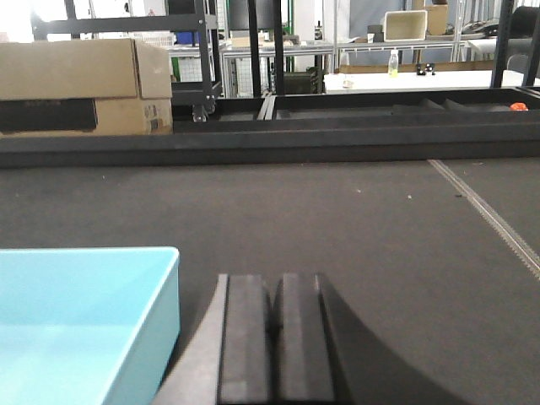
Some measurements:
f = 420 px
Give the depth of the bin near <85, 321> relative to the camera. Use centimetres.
49.1 cm

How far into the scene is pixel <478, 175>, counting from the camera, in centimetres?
85.8 cm

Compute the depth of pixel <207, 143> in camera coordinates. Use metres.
0.973 m

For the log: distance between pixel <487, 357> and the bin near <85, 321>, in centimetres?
43.9 cm

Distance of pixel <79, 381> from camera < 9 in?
no

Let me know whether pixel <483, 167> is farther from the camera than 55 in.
no

